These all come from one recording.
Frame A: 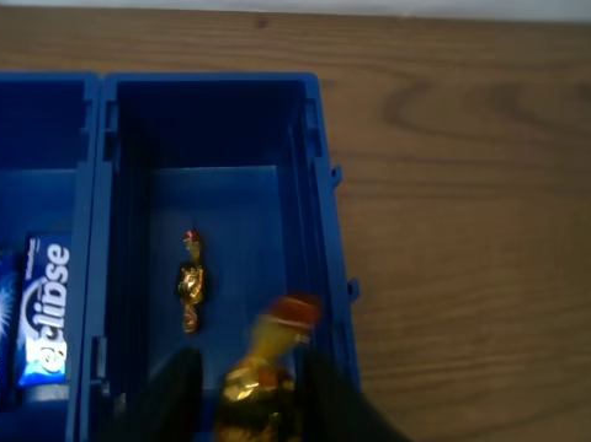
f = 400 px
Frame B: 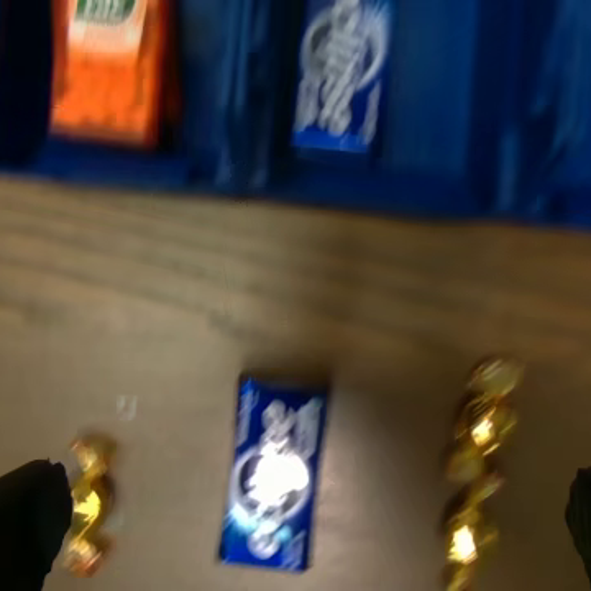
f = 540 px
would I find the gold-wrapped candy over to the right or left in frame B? left
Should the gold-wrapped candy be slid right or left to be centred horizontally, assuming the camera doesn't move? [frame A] right
